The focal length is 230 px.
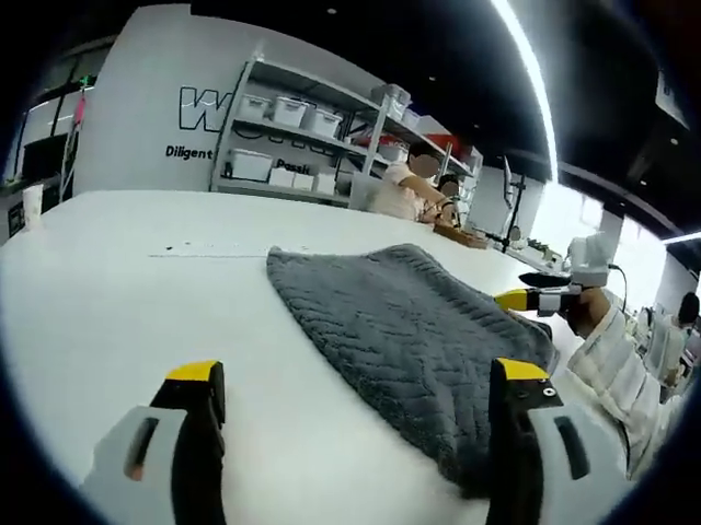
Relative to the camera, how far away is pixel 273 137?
2.199 m

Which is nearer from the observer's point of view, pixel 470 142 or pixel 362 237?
pixel 362 237

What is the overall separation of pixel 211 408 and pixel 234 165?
7.205 feet

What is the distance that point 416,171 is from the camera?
1497mm

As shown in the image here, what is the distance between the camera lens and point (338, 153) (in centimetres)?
278.8

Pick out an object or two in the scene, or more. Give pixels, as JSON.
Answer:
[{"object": "grey folded towel", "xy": [400, 319]}, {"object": "white table", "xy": [131, 284]}]

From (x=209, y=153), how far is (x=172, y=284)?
7.867 feet

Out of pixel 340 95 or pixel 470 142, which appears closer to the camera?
pixel 340 95

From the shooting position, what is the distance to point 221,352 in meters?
0.137

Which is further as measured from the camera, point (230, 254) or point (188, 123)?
point (188, 123)

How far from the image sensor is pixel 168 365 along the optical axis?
10.4 centimetres

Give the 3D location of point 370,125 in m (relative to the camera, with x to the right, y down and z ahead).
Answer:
(0.227, -1.946, 2.849)

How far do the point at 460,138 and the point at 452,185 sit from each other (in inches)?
143.52

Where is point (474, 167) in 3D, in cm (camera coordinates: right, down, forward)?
(263.5, -209.5, 428.8)

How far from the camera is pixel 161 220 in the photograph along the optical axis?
1.080ft

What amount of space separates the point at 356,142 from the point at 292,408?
3.148m

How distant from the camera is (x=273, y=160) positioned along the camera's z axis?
2339 mm

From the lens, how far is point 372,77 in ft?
8.425
